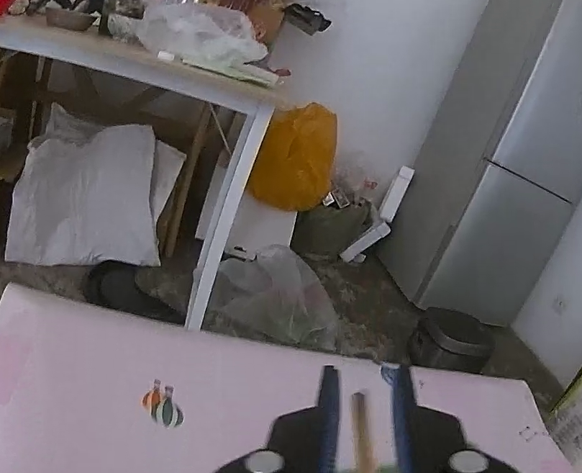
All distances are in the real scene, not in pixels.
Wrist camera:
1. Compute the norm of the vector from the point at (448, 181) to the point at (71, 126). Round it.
152 cm.
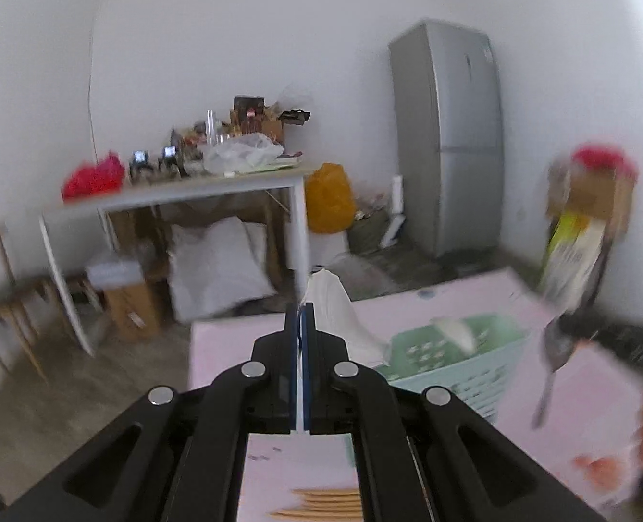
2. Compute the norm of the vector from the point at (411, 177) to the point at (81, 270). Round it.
242 cm.
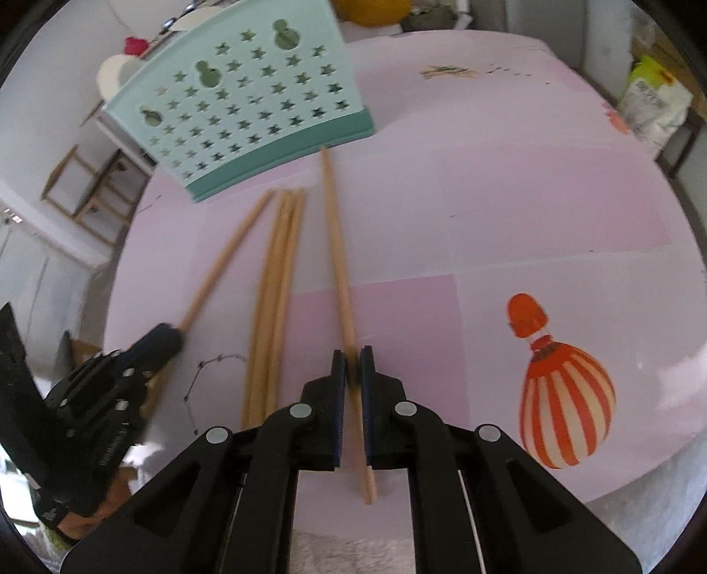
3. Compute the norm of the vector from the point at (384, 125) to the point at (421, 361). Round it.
18 cm.
